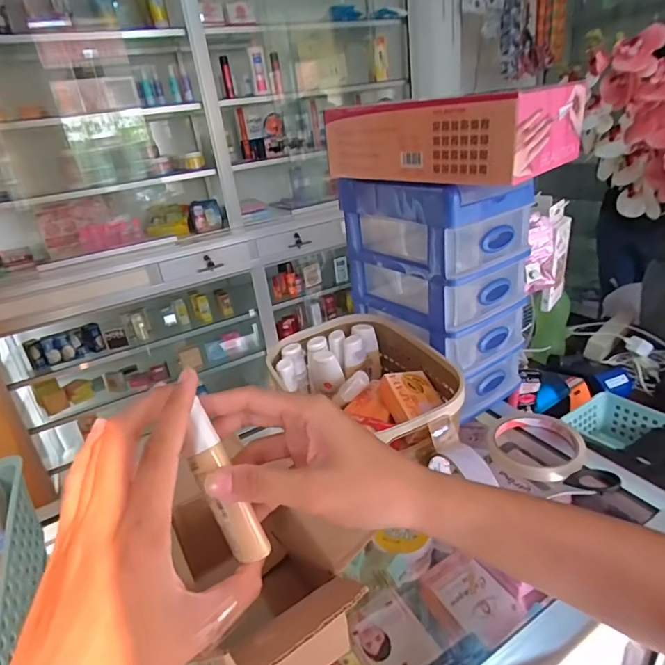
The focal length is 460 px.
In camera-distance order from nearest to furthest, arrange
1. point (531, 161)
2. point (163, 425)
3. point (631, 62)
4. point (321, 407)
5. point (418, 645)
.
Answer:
point (163, 425) → point (321, 407) → point (531, 161) → point (418, 645) → point (631, 62)

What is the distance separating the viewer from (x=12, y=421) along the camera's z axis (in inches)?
56.97

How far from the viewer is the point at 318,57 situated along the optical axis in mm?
2023

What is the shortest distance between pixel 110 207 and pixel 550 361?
1659 mm

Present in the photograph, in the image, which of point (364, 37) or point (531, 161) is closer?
point (531, 161)

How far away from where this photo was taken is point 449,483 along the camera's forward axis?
0.26 metres

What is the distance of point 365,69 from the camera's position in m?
2.01

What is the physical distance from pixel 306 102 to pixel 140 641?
2145mm

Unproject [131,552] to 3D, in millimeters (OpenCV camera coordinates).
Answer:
(-85, 93, 195)

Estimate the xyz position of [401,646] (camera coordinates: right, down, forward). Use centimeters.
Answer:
(7.5, 34.2, 50.0)

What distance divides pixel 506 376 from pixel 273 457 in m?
0.36

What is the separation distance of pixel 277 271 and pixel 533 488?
1506mm

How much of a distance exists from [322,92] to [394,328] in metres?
2.07

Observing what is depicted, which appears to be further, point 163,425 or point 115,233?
point 115,233

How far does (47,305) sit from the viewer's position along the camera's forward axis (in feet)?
5.29

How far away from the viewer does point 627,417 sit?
0.79 metres

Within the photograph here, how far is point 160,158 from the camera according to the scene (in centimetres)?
169.9

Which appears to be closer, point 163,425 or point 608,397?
point 163,425

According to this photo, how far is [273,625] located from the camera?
256 mm

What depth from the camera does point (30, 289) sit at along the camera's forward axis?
1.56 meters

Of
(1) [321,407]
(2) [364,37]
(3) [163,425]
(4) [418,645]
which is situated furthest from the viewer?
(2) [364,37]

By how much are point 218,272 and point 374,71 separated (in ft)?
3.75

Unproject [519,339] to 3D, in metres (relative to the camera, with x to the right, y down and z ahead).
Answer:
(0.226, 0.009, 0.554)
